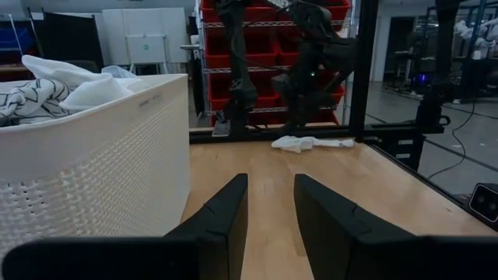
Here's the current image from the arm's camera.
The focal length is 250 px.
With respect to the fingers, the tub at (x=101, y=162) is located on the left.
